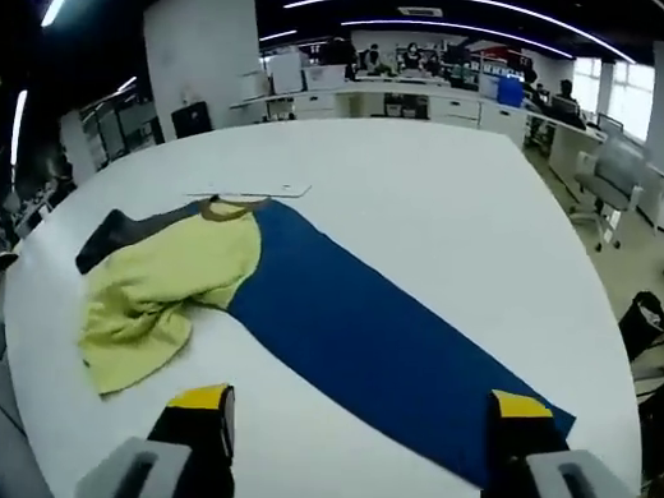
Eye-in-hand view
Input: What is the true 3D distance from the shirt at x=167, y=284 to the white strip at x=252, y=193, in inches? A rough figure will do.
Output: around 10 inches
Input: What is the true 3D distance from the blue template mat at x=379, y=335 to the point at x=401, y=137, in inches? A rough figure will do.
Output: around 23 inches
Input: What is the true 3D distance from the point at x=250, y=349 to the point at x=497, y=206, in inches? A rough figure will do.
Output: around 15 inches
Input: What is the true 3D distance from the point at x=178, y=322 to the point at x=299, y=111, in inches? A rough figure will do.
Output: around 91 inches
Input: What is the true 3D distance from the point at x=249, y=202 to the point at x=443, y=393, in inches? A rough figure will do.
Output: around 15 inches
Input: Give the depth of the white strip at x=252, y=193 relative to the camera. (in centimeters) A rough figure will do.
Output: around 45 centimeters
